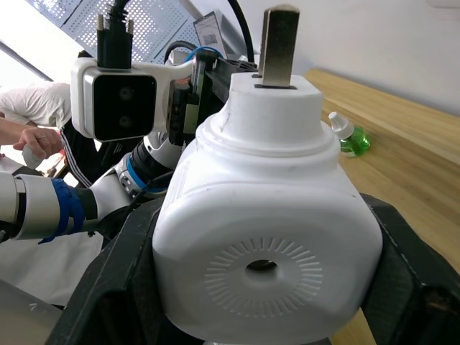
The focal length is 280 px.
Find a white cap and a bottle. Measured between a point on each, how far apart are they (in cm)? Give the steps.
White cap: pixel (342, 127), depth: about 40.3 cm
Bottle: pixel (355, 143), depth: about 41.4 cm
Difference in the image plane: about 3.2 cm
Depth difference = 41.4 - 40.3 = 1.1 cm
Straight-line distance = sqrt(difference in the image plane^2 + depth difference^2) = sqrt(3.2^2 + 1.1^2) = 3.4 cm
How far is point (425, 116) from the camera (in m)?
0.381
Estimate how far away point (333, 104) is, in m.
0.533
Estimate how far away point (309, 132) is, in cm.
6.5
